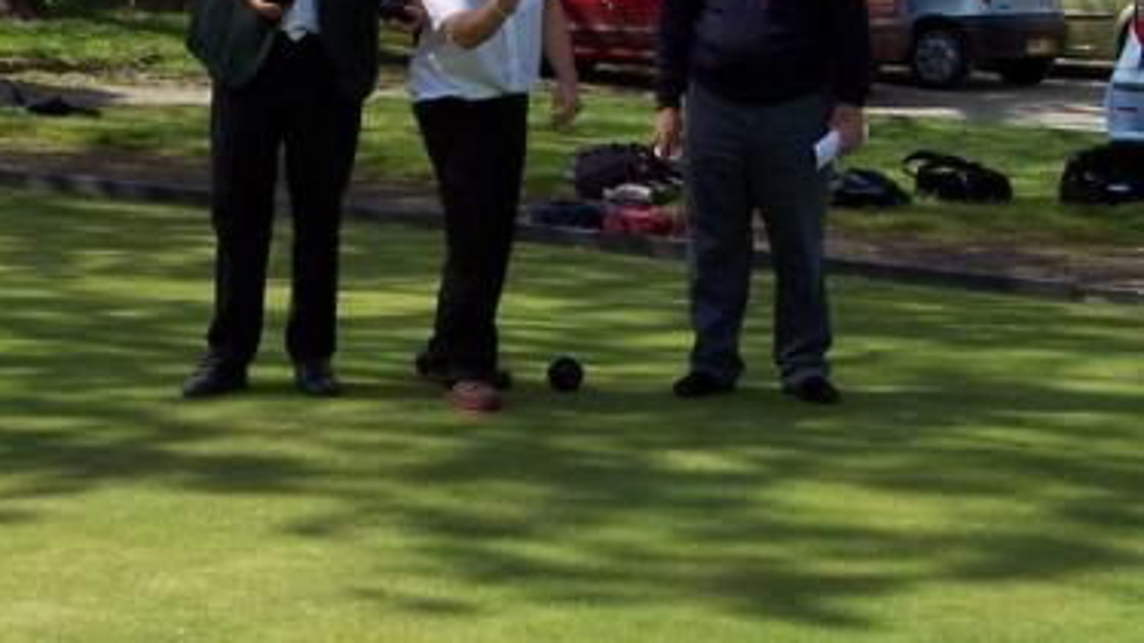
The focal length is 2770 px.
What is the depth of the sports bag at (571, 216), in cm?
1388.3
